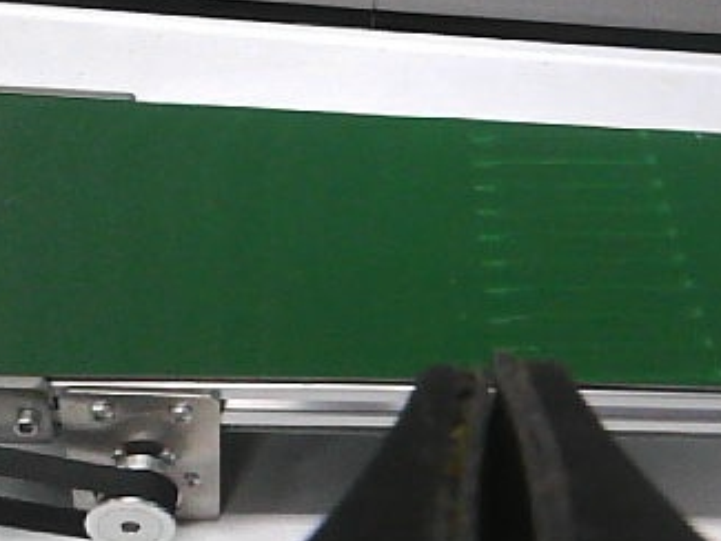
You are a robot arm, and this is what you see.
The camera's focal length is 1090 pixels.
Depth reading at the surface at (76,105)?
18.2 inches

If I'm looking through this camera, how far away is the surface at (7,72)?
23.4 inches

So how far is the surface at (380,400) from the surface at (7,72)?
13.2 inches

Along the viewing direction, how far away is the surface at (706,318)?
15.1 inches

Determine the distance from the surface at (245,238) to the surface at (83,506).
4.2 inches

